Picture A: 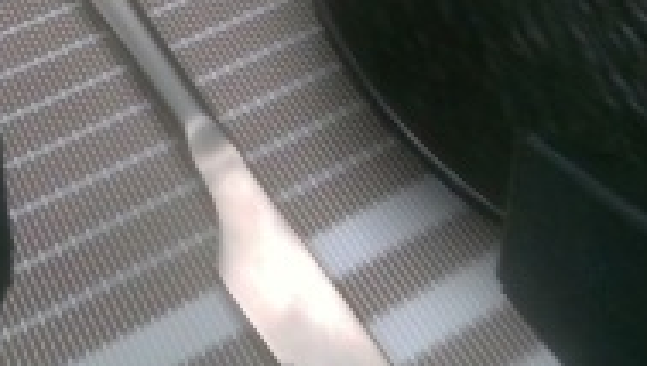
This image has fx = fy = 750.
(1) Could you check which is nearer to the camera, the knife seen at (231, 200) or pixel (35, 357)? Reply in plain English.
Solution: Comparing the knife seen at (231, 200) and pixel (35, 357), the smaller distance from the camera belongs to pixel (35, 357).
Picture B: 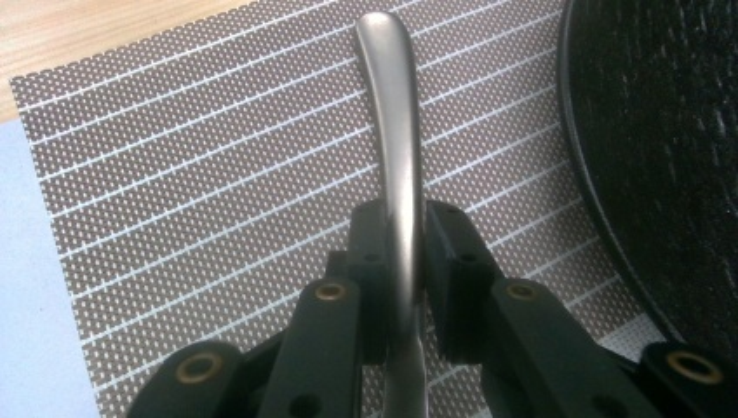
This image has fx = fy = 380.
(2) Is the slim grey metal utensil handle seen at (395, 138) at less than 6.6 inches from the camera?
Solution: Yes.
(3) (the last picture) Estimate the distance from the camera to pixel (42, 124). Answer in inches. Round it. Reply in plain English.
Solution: As far as I can tell, pixel (42, 124) is 5 inches from the camera.
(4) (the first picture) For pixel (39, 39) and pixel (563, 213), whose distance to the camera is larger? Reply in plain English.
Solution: Measured from the camera, the farther of pixel (39, 39) and pixel (563, 213) is pixel (39, 39).
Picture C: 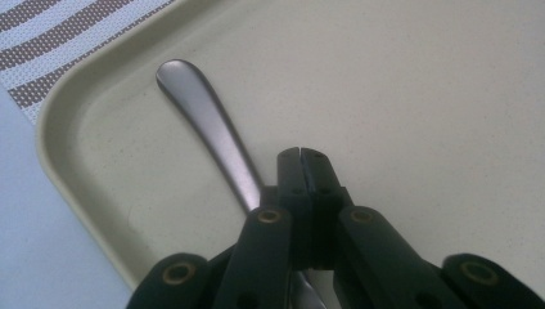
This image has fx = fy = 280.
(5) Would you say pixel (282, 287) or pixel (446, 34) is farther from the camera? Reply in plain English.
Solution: Of pixel (282, 287) and pixel (446, 34), the one sitting further away is pixel (446, 34).
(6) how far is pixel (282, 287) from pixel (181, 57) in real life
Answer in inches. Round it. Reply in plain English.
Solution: From pixel (181, 57) to pixel (282, 287) it is 4 inches.
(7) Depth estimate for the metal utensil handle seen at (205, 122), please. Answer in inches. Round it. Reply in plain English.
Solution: Along the camera's viewing axis, the metal utensil handle seen at (205, 122) is 5 inches out.
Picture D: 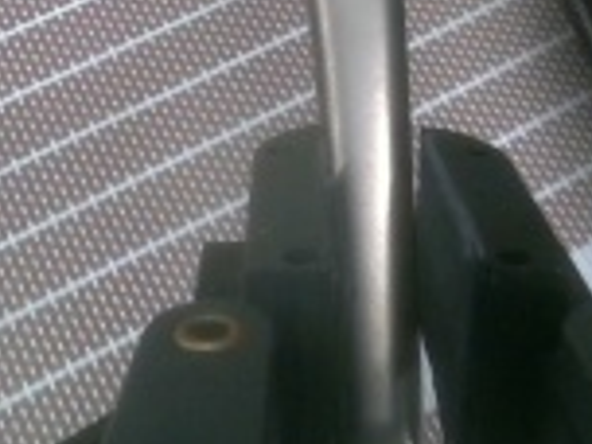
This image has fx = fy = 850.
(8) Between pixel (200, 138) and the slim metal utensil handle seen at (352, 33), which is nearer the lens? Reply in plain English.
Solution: Looking at the slim metal utensil handle seen at (352, 33) and pixel (200, 138), the camera sits closer to the slim metal utensil handle seen at (352, 33).
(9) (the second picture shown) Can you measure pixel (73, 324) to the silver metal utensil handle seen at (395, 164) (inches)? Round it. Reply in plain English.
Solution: The silver metal utensil handle seen at (395, 164) lies at a distance from pixel (73, 324) of about 4 inches.
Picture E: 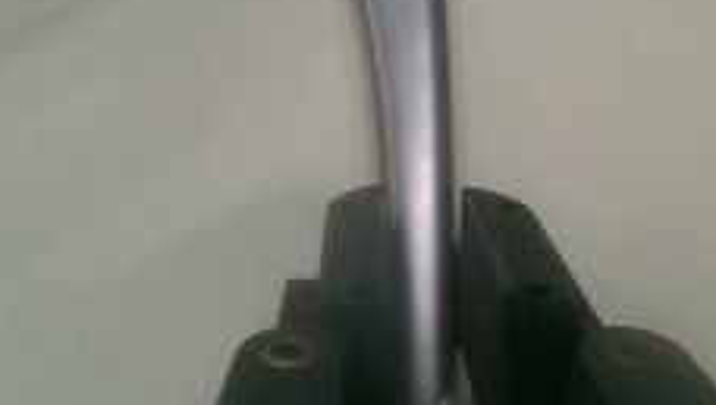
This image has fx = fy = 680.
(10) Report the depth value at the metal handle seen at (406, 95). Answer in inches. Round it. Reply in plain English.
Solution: The camera is separated from the metal handle seen at (406, 95) by 4 inches.
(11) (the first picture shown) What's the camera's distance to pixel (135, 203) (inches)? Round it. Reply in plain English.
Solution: The depth of pixel (135, 203) is 7 inches.
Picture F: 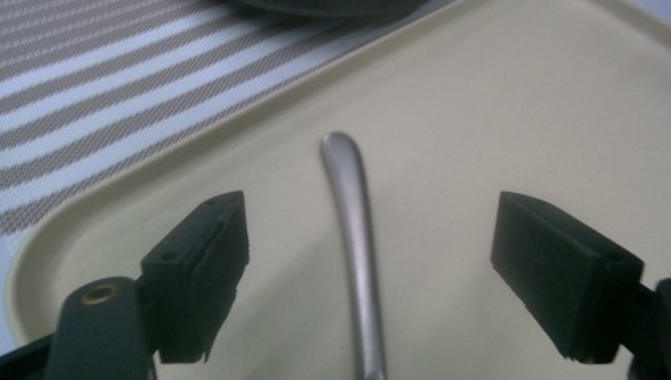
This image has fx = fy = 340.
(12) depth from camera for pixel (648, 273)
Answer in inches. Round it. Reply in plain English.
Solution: The photo places pixel (648, 273) at a depth of 6 inches.
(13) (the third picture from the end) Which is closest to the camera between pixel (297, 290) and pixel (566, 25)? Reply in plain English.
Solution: Between pixel (297, 290) and pixel (566, 25), the one closer to the camera is pixel (297, 290).
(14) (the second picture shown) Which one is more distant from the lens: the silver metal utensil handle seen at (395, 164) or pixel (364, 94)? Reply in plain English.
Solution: Measured from the camera, the farther of the silver metal utensil handle seen at (395, 164) and pixel (364, 94) is pixel (364, 94).
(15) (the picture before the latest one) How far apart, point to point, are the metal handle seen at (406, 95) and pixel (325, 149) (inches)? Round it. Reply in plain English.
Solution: The metal handle seen at (406, 95) and pixel (325, 149) are 1 inch apart.
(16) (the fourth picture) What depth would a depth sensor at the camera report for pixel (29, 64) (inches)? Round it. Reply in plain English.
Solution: Pixel (29, 64) lies at roughly 6 inches from the camera.
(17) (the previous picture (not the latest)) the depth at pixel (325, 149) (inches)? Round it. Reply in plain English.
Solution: Pixel (325, 149) lies at roughly 5 inches from the camera.
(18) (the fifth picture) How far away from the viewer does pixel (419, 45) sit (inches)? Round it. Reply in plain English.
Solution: From the lens, pixel (419, 45) is about 4 inches away.
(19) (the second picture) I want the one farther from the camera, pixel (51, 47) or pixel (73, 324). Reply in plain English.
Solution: For pixel (51, 47) versus pixel (73, 324), the deeper object is pixel (51, 47).
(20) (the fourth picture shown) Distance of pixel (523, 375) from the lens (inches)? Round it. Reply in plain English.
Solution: The camera is separated from pixel (523, 375) by 3 inches.
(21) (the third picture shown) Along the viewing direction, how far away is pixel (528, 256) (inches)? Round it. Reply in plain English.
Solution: Looking through the camera, pixel (528, 256) is about 4 inches away.
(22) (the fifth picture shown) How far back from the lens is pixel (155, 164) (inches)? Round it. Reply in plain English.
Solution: As far as I can tell, pixel (155, 164) is 5 inches from the camera.
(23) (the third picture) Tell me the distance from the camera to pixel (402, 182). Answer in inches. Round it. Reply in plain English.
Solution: Looking through the camera, pixel (402, 182) is about 5 inches away.
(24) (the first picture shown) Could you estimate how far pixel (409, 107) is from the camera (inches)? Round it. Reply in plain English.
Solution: Relative to the camera, pixel (409, 107) sits at a depth of 7 inches.
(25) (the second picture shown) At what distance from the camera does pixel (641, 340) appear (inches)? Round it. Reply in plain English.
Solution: From where the picture was taken, pixel (641, 340) is about 4 inches away.
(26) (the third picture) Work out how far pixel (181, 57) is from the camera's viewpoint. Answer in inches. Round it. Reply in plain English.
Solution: The depth of pixel (181, 57) is 5 inches.
